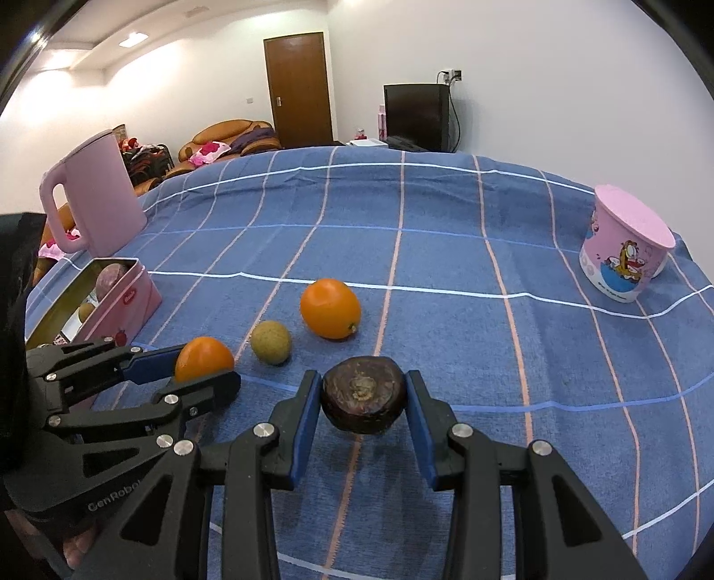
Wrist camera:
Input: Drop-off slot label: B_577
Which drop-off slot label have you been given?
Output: The drop-off slot label is B_577.
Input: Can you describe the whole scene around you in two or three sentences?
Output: My gripper is holding a dark, round fruit over a table covered with a blue checked cloth. Two orange fruits, a small olive-brown one, a pink box, a pink pitcher and a pink cup with a cartoon cat are also on the table. Behind it are a brown door, a black screen and a brown sofa in a white-walled room.
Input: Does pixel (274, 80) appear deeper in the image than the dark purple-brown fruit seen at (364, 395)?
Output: Yes
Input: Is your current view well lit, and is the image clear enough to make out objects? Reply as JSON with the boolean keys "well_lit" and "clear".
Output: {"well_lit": true, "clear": true}
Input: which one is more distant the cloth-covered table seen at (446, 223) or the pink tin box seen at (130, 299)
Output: The cloth-covered table
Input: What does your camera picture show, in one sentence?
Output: It shows a black gripper holding a dark round fruit above a blue checked tablecloth, with other fruits and pink containers nearby in a white-walled room.
